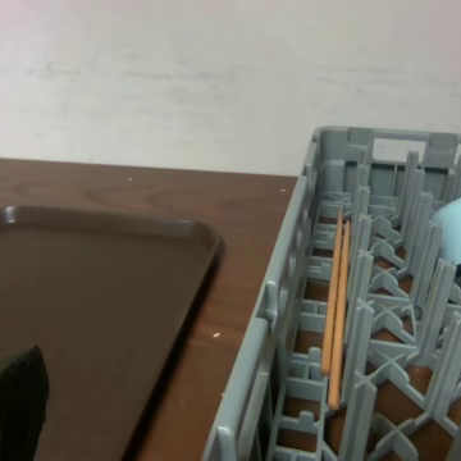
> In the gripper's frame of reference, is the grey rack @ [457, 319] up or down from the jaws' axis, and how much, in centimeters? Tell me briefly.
Shift 6.8 cm down.
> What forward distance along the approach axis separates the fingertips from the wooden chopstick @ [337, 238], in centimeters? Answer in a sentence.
The forward offset of the wooden chopstick @ [337, 238] from the gripper's fingertips along the gripper's axis is 30.7 cm.
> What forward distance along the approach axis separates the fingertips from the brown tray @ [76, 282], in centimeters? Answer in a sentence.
The forward offset of the brown tray @ [76, 282] from the gripper's fingertips along the gripper's axis is 26.6 cm.
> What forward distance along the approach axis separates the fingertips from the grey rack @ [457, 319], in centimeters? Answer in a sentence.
The forward offset of the grey rack @ [457, 319] from the gripper's fingertips along the gripper's axis is 11.5 cm.
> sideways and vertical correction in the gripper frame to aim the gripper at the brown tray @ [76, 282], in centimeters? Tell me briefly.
Move 17.9 cm left and 14.0 cm down.
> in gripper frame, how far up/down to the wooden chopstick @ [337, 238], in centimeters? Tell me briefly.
The gripper should go 11.3 cm down.
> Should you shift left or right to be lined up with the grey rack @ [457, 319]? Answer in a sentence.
To grasp the grey rack @ [457, 319], the jaws have to slide right.
